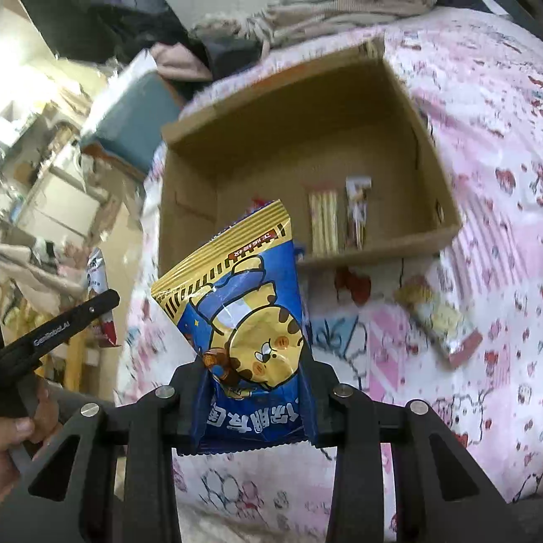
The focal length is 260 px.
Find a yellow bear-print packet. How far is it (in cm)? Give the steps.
Location: (233, 300)
Edge pixels: (184, 336), (301, 319)
Apparent size = sqrt((301 - 184)**2 + (336 - 319)**2) = 118 px
Actual size ~ 4.7 cm
Depth = focal length * actual size / apparent size = 260 * 4.7 / 118 = 10.4 cm
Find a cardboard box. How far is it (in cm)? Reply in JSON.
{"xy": [332, 117], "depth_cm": 25.1}
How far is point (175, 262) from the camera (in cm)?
28.5
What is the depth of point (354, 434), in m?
0.056
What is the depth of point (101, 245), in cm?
198.4
